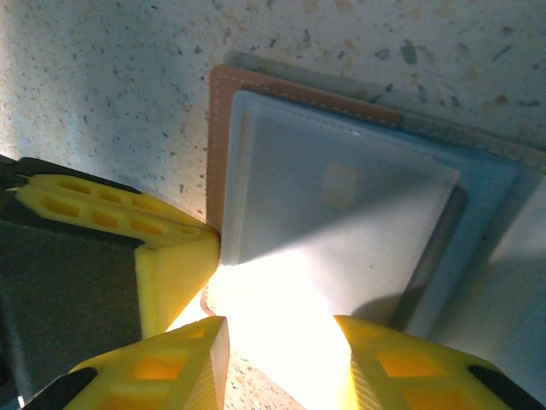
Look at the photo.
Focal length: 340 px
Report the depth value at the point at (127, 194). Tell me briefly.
I'd say 12 centimeters.

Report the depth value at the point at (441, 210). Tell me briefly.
I'd say 7 centimeters.

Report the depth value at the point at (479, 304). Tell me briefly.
I'd say 8 centimeters.

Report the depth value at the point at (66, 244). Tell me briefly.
I'd say 8 centimeters.

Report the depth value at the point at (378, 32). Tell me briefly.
I'd say 8 centimeters.

